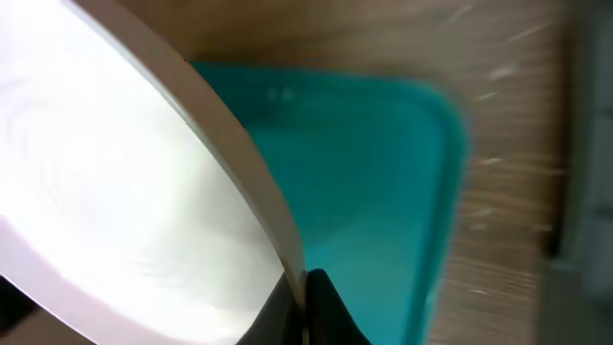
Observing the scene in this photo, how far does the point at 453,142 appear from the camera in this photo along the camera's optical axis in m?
0.219

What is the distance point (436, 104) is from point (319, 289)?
182mm

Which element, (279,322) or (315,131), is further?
(315,131)

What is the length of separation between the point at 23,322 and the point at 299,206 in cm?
45.7

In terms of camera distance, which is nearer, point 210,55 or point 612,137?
point 612,137

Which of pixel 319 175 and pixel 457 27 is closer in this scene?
pixel 457 27

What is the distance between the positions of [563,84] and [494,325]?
184 mm

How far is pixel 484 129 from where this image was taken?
0.212 m

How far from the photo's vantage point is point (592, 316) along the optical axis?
222 mm

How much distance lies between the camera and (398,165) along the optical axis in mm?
233

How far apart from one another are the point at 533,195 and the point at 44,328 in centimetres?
58.9

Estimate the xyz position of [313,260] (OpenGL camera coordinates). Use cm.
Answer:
(0.9, -7.8, -27.3)

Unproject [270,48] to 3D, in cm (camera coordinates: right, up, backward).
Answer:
(-2.6, 9.5, -24.0)

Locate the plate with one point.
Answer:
[106, 182]

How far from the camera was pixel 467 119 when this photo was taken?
0.213 metres

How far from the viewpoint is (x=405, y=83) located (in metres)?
0.219

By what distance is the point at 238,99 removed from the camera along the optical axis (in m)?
0.257

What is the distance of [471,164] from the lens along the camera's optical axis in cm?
21.9
